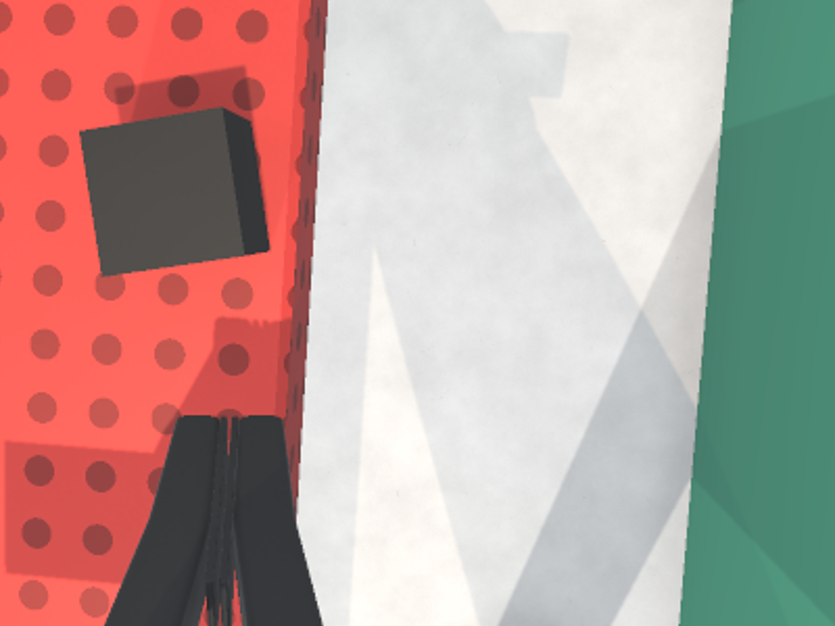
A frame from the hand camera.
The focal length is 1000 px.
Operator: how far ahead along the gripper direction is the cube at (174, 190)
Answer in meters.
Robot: around 0.028 meters
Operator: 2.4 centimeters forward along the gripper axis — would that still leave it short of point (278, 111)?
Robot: yep
